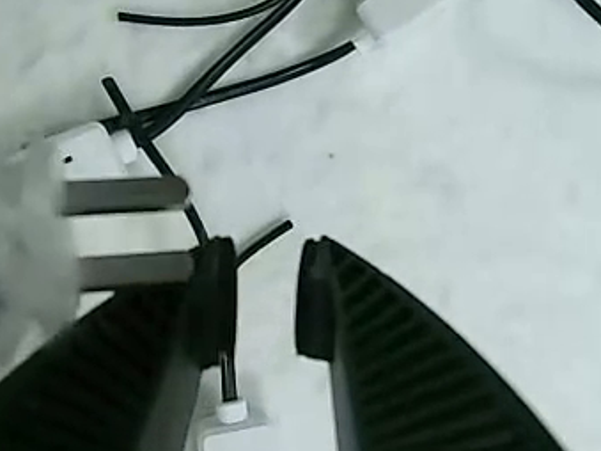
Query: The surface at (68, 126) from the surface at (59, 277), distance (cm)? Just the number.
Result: 19.7
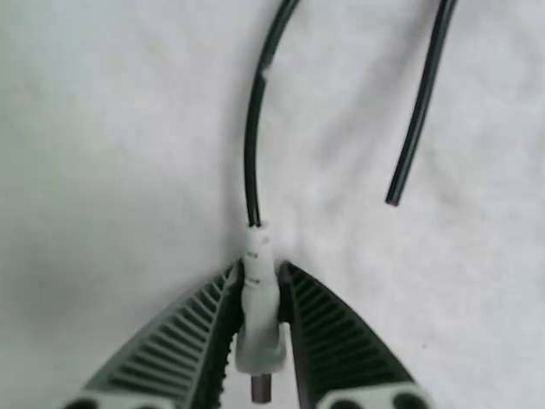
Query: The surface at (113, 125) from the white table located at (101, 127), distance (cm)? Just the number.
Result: 0.4
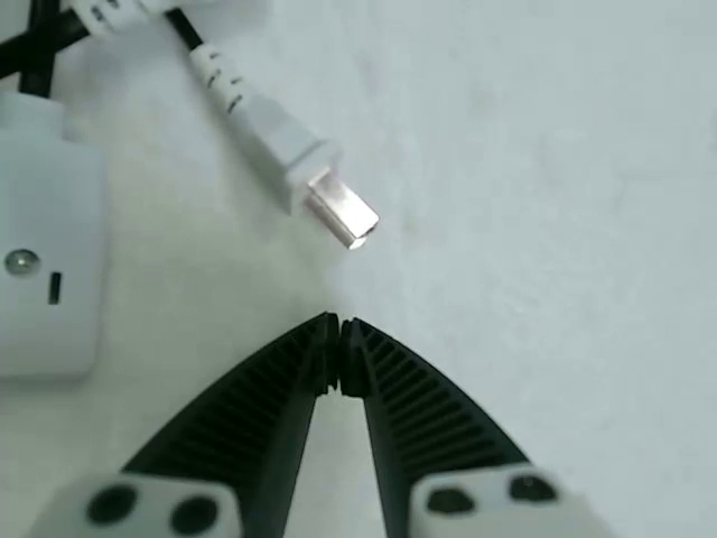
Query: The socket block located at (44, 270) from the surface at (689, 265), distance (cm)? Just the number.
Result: 14.9
